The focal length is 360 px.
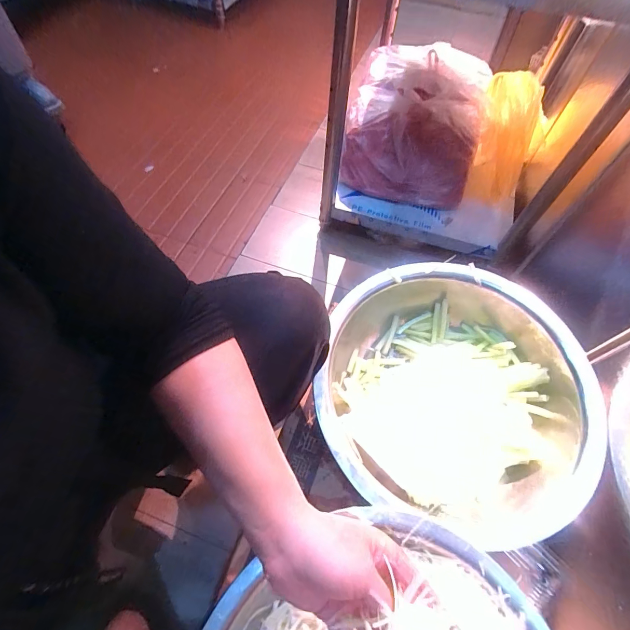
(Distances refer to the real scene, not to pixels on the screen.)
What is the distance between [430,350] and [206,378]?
1.200 ft

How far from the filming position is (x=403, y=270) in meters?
0.511

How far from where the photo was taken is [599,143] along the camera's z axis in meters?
0.609

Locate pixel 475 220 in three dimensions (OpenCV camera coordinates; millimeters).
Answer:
(427, -251, 954)

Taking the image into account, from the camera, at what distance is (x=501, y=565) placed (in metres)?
0.347

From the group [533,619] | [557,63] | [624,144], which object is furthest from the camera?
[557,63]

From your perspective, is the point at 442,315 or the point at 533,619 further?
the point at 442,315

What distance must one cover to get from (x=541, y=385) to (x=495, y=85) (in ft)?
2.708

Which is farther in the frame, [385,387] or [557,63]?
[557,63]

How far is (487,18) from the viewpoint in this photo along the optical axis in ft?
4.783

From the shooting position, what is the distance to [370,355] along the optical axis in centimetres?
54.3

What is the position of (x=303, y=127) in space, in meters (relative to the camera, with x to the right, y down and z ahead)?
(-0.038, -0.635, 1.213)

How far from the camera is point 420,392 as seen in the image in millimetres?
526

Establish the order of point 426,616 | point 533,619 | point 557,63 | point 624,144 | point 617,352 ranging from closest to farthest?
point 426,616 < point 533,619 < point 617,352 < point 624,144 < point 557,63

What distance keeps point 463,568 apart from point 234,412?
27.4cm

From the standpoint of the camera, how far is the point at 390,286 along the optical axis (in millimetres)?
510

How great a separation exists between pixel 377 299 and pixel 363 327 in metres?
0.047

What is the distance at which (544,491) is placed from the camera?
0.432m

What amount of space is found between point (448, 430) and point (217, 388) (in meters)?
0.341

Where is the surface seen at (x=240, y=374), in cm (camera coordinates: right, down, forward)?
(-6.7, 5.4, 32.3)

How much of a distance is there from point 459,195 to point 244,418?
79.9 centimetres

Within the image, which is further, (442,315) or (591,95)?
(591,95)

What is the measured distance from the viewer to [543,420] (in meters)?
0.471
